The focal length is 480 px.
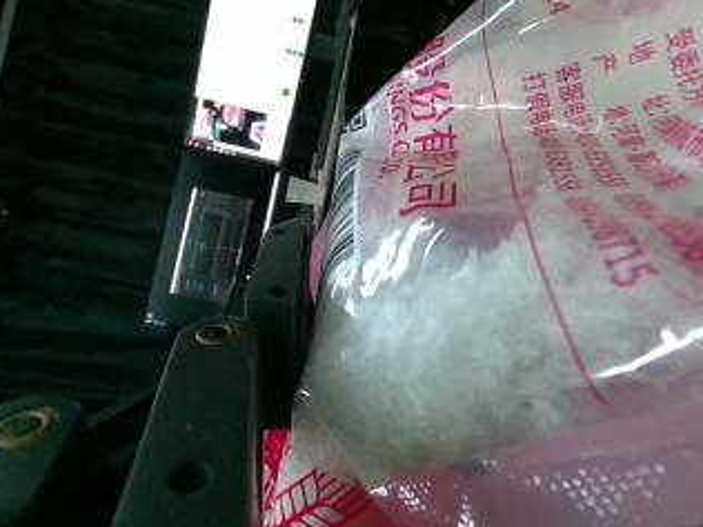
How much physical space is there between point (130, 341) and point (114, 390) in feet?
0.771

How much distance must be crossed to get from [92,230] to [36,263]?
0.295 m

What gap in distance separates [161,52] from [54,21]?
486mm

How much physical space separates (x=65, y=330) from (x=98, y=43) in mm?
1274

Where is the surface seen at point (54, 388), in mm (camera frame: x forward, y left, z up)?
(2117, 1332, -559)

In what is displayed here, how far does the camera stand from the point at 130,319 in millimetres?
2093

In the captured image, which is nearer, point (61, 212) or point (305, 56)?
point (305, 56)

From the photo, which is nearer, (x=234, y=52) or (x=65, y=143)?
(x=234, y=52)

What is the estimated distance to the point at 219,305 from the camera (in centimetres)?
162.2

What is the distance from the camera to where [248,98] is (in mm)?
1593

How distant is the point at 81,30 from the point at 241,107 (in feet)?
3.519

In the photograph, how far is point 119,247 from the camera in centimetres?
207.9

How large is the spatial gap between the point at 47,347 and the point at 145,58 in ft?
4.444

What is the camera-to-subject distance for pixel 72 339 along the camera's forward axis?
82.83 inches

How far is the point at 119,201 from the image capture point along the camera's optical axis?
208.2 centimetres

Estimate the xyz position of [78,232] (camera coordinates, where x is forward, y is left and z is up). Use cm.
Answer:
(208.0, 119.7, 13.6)

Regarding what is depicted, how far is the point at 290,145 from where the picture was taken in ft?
5.290

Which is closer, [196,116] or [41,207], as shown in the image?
[196,116]

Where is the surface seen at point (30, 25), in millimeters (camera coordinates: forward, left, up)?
(2048, 1402, 1038)

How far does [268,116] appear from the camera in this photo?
62.96 inches

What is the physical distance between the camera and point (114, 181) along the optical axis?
2.080m
